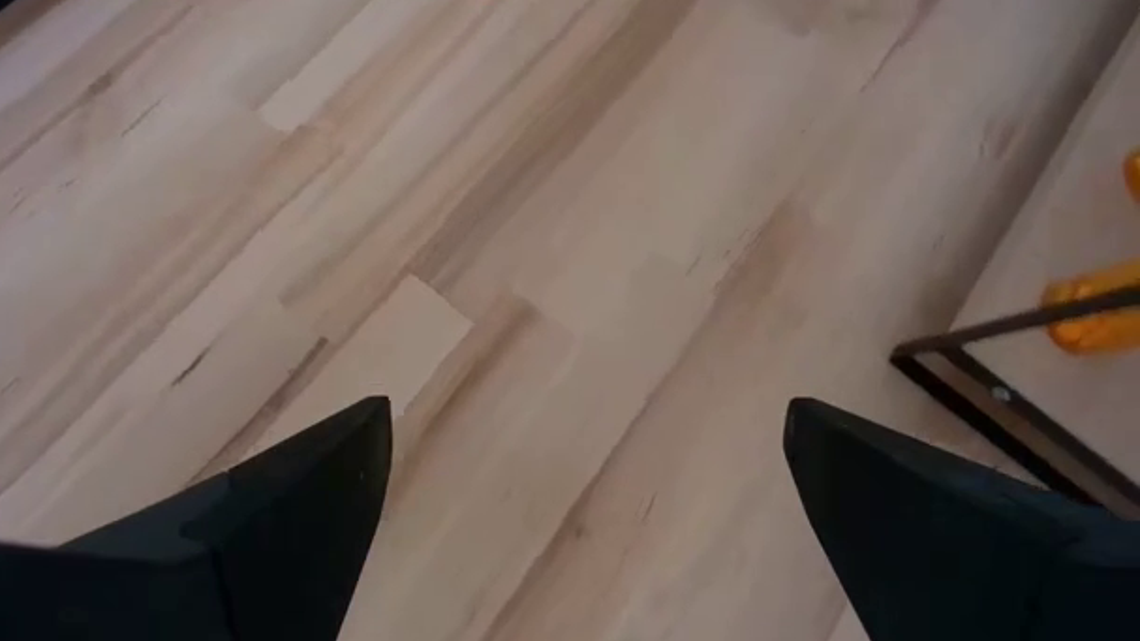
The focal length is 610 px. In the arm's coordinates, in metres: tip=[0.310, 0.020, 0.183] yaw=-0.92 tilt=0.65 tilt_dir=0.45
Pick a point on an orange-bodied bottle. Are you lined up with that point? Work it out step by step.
Orange-bodied bottle: at (1105, 333)
Going straight down, the gripper lands at: (506, 476)
Offset right in the image ≈ 0.278 m
Offset up in the image ≈ 0.063 m
Image right, in the arm's axes = (cos(yaw), sin(yaw)) = (cos(-0.92), sin(-0.92)) = (0.606, -0.796)
Image up, in the arm's axes = (-sin(yaw), cos(yaw)) = (0.796, 0.606)
Move = offset right × image right + offset up × image up = 0.278 × (0.606, -0.796) + 0.063 × (0.796, 0.606) = (0.219, -0.183) m
Goal = tip + move = (0.310, 0.020) + (0.219, -0.183) = (0.529, -0.163) m
Distance to move = √(0.219² + (-0.183)²) = 0.285 m
Lined up (within 0.02 m)? 0.285 ≥ 0.02, so no
